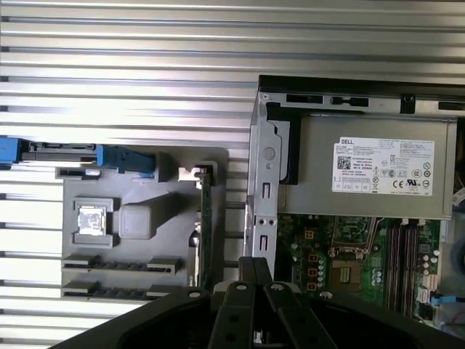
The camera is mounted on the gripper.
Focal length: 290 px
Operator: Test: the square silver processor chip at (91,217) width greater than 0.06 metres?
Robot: no
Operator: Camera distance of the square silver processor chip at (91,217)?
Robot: 36.6 centimetres
